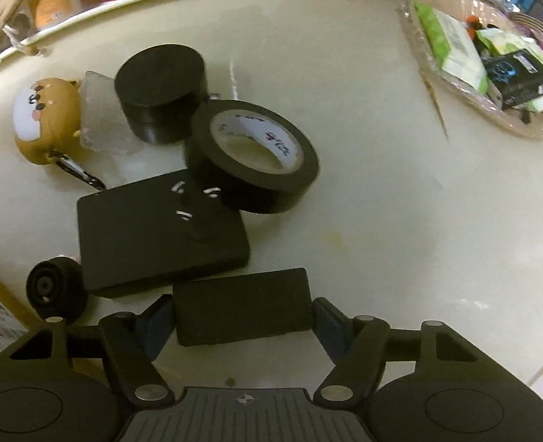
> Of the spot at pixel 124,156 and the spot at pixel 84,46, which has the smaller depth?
Out of the spot at pixel 124,156 and the spot at pixel 84,46, closest to the camera is the spot at pixel 124,156.
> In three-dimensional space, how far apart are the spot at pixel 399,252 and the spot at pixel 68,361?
A string stretched from the spot at pixel 399,252 to the spot at pixel 68,361 would measure 17.7 centimeters.
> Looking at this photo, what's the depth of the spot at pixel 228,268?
The spot at pixel 228,268 sits 14.7 centimeters from the camera.
